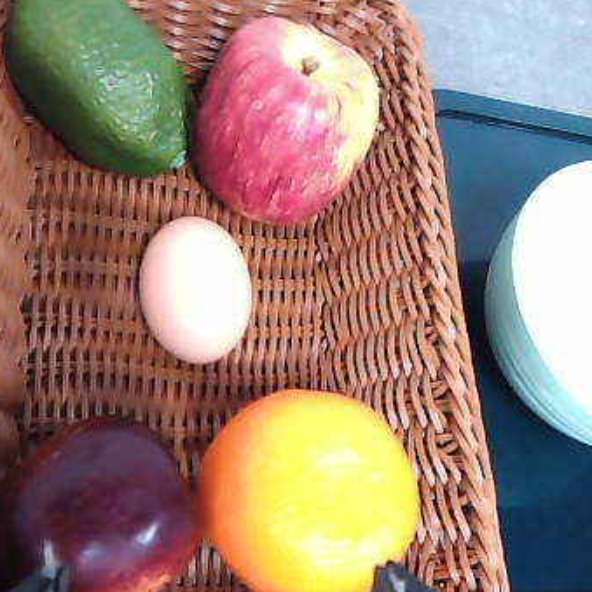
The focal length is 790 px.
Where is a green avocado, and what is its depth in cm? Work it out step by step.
Location: (96, 70)
Opposite edges: (47, 126), (151, 27)
Span in pixels = sqrt((151 - 47)**2 + (126 - 27)**2) = 144 px
True span ~ 5.5 cm
Distance = focal length * true span / span in pixels = 790 * 5.5 / 144 = 30.2 cm
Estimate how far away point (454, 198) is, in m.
0.411
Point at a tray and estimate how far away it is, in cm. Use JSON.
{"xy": [589, 523], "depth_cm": 37.7}
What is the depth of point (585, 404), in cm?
32.5
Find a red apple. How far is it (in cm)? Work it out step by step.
Location: (290, 117)
Opposite edges: (235, 211), (329, 35)
Span in pixels = sqrt((329 - 235)**2 + (211 - 35)**2) = 200 px
True span ~ 7.7 cm
Distance = focal length * true span / span in pixels = 790 * 7.7 / 200 = 30.4 cm
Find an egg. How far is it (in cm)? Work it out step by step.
Location: (196, 289)
Opposite edges: (195, 217), (195, 364)
Span in pixels = 364 - 217 = 147 px
True span ~ 5.7 cm
Distance = focal length * true span / span in pixels = 790 * 5.7 / 147 = 30.6 cm
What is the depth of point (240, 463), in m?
0.265
